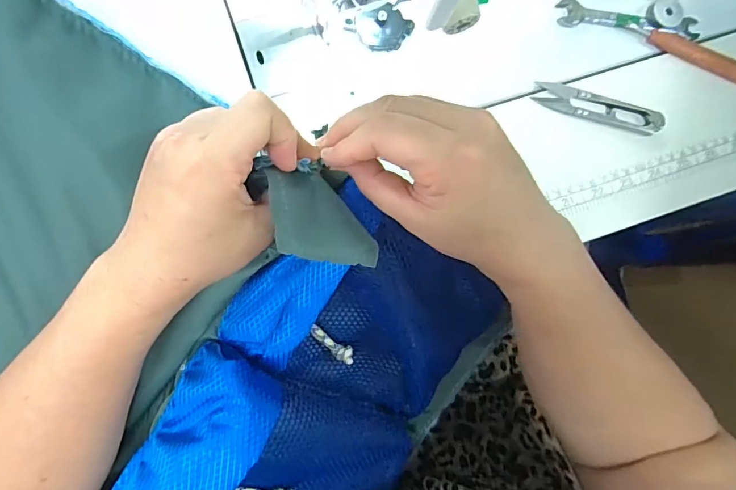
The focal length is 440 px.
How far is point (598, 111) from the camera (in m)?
0.341
